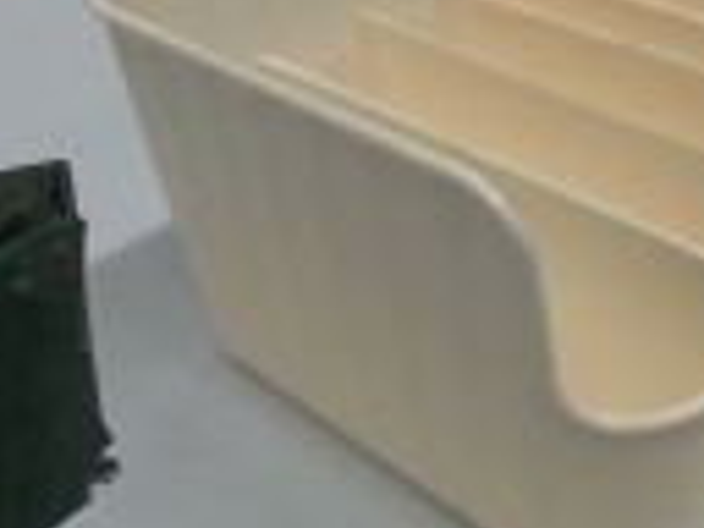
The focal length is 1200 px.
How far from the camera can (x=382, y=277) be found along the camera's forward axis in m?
0.201

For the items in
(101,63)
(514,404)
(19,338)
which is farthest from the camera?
(101,63)

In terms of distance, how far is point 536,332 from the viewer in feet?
0.578

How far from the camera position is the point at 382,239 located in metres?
0.194

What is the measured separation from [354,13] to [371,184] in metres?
0.107

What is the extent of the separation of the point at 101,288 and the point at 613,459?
16.9cm

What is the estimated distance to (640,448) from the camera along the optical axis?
0.183 m

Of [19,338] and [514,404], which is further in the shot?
[514,404]

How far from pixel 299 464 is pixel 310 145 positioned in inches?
3.40

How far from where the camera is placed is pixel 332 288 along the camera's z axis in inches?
8.55

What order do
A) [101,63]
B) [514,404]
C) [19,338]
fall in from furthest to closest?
[101,63], [514,404], [19,338]

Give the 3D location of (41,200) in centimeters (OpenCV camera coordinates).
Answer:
(-2.2, -0.5, 9.1)

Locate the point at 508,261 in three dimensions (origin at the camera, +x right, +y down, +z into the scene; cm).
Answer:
(2.3, 0.0, 17.1)

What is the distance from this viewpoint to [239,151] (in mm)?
216

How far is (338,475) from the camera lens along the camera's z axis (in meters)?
0.252

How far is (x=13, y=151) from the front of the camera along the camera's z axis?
38.0 cm

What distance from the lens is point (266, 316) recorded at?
0.807 feet

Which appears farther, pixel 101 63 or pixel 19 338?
pixel 101 63

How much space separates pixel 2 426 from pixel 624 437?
0.383ft

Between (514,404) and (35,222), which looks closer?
(35,222)

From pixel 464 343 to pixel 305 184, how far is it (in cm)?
3.8

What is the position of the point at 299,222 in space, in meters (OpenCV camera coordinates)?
(-0.008, -0.007, 0.213)

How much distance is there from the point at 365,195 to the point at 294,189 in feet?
0.067
